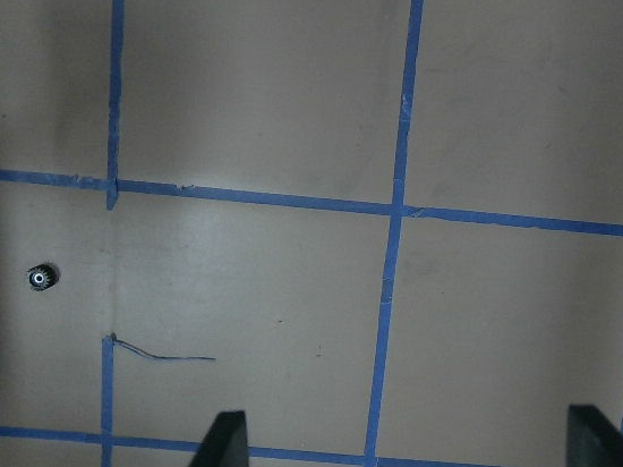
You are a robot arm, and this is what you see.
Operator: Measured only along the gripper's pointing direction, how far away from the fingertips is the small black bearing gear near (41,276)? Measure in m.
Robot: approx. 0.292 meters
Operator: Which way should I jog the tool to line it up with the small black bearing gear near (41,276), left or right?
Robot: left
